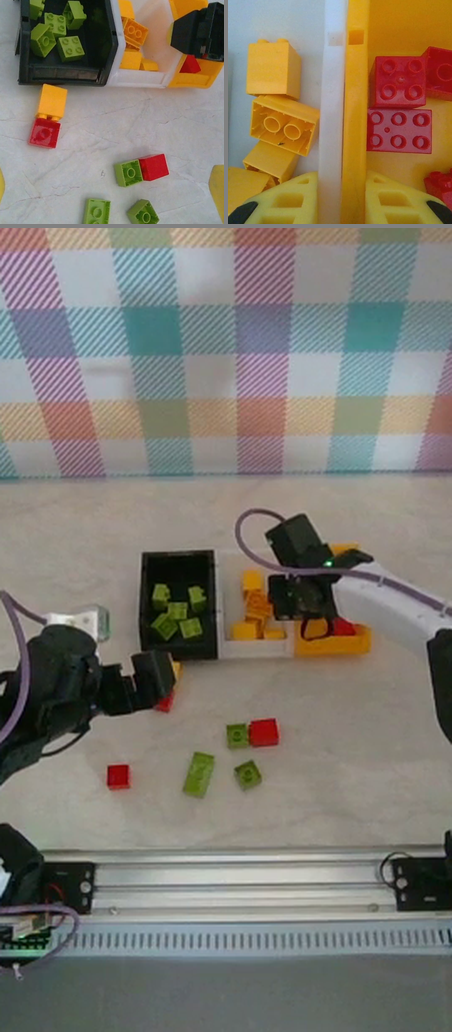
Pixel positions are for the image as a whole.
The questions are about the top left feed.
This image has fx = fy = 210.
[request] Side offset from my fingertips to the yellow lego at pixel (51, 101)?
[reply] 66 mm left, more or less.
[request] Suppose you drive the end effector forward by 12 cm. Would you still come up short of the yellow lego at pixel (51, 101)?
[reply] Yes
